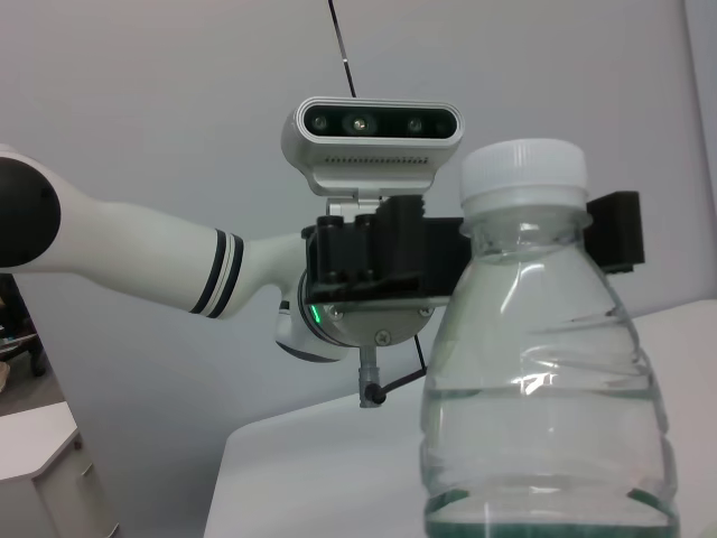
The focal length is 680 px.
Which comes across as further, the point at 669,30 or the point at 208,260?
the point at 669,30

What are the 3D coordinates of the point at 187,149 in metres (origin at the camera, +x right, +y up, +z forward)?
(-0.187, 0.127, 0.712)

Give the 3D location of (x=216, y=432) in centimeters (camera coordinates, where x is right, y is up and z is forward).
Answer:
(-17.2, -18.5, 78.4)

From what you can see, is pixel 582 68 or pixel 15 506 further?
pixel 15 506

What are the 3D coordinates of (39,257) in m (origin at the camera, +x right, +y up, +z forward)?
(-0.182, 0.008, 0.383)

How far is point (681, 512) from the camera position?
0.472 metres

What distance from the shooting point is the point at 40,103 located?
2.233ft

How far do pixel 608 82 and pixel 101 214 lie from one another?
563 mm

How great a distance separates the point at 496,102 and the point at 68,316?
0.513 m

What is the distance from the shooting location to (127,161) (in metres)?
0.706

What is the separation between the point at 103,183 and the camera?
0.708 meters

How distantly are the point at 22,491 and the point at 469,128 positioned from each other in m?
1.127

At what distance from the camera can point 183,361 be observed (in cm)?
75.9

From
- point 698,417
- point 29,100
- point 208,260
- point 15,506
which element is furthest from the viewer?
point 15,506

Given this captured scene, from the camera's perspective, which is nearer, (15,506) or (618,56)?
(618,56)

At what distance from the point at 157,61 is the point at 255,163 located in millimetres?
138

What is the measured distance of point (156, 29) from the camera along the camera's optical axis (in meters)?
0.683

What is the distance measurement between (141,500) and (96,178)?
0.371 metres

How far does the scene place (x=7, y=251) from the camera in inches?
14.66

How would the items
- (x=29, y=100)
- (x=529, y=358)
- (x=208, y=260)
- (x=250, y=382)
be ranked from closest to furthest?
(x=529, y=358) < (x=208, y=260) < (x=29, y=100) < (x=250, y=382)

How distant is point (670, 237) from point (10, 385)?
3.819 m

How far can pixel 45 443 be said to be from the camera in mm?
1441

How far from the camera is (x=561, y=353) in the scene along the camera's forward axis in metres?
0.218
